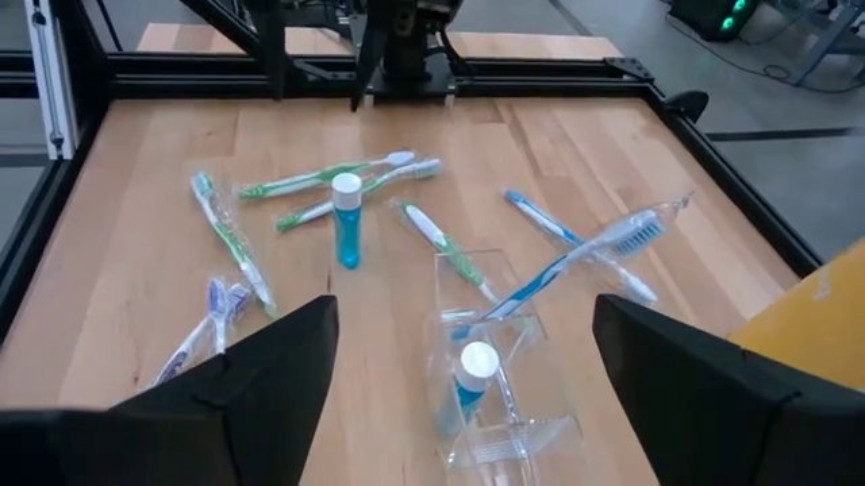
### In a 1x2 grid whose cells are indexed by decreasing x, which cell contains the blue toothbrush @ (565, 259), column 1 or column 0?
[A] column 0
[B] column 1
A

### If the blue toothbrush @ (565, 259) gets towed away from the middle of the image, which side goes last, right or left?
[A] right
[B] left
B

